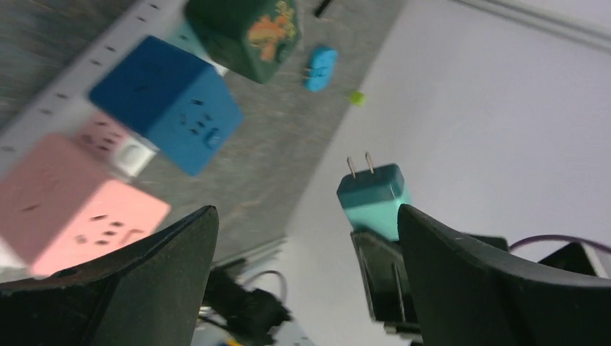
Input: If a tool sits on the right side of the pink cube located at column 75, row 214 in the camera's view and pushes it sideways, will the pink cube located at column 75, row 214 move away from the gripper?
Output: yes
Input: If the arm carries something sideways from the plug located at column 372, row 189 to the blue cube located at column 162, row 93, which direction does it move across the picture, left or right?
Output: left
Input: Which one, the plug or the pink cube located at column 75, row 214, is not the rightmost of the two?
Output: the pink cube
